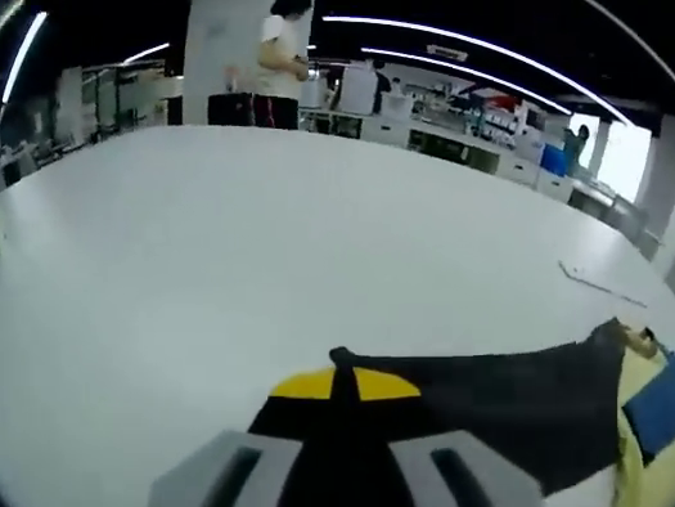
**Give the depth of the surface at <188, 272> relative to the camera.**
9.0 inches

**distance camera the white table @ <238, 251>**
10.6 inches

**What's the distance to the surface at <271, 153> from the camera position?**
24.5 inches

